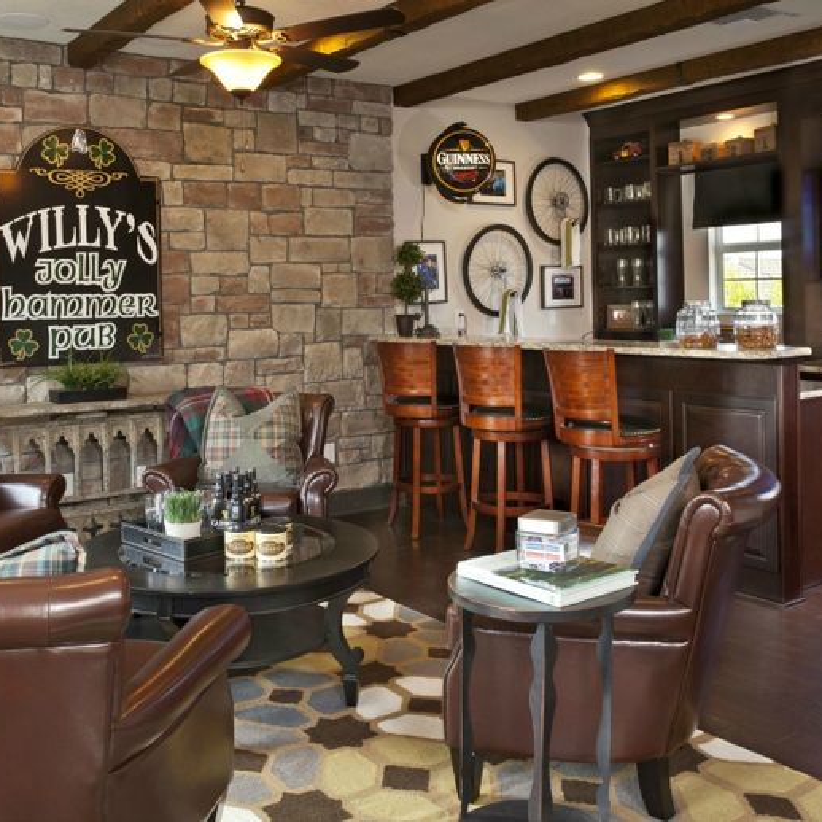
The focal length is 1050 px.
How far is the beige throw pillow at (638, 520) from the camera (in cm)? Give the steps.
Edge pixels: (699, 449), (640, 593)
Real span ≈ 40.0 cm
Apparent span = √((699 − 640)² + (593 − 449)²) = 156 px
Distance from the camera = focal length × real span / apparent span = 1050 × 40.0 / 156 = 269.2 cm
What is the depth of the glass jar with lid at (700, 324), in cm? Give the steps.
Edge pixels: (697, 300), (697, 348)
Real span ≈ 23.0 cm
Apparent span = 348 − 300 = 48 px
Distance from the camera = focal length × real span / apparent span = 1050 × 23.0 / 48 = 503.1 cm
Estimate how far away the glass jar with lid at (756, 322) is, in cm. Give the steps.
Edge pixels: (756, 299), (756, 351)
Real span ≈ 23.1 cm
Apparent span = 351 − 299 = 52 px
Distance from the camera = focal length × real span / apparent span = 1050 × 23.1 / 52 = 466.4 cm
